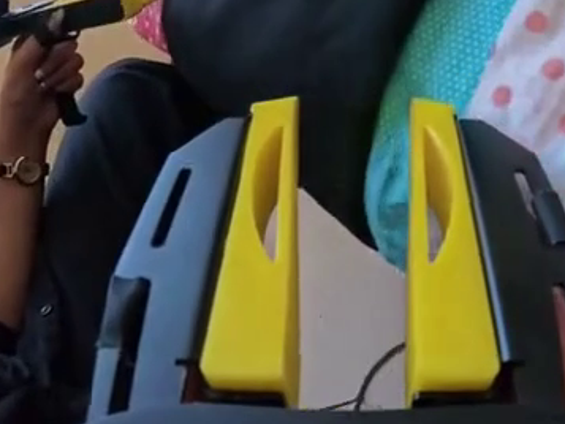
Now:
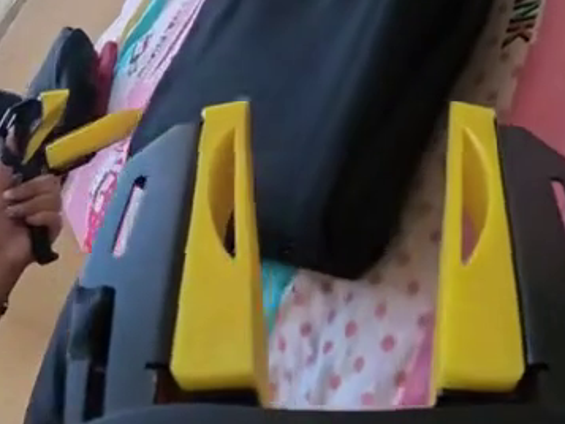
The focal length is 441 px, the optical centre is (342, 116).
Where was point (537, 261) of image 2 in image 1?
on the gripper
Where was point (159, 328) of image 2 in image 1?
on the gripper
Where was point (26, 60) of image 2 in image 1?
out of view
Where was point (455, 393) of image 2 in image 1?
on the gripper
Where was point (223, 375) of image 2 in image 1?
on the gripper
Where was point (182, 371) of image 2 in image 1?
on the gripper
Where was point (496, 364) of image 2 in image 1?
on the gripper
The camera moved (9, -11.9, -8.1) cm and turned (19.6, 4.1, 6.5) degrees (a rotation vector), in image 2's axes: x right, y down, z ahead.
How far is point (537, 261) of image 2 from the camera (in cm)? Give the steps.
Match in image 1: it moves with the camera, so can't triangulate
Depth ≈ 7.4 cm
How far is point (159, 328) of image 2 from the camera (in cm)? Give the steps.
Match in image 1: it moves with the camera, so can't triangulate
Depth ≈ 6.4 cm
